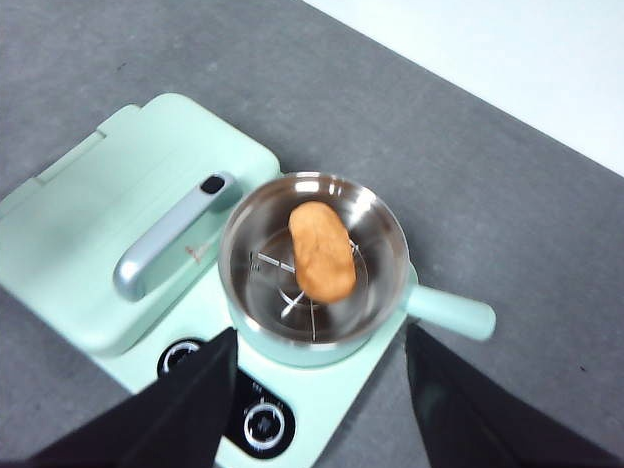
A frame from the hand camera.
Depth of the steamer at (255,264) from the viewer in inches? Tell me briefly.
The depth at the steamer at (255,264) is 16.0 inches.
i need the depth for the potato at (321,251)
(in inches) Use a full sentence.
The image puts the potato at (321,251) at a depth of 14.5 inches.
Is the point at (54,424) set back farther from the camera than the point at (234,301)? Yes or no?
yes
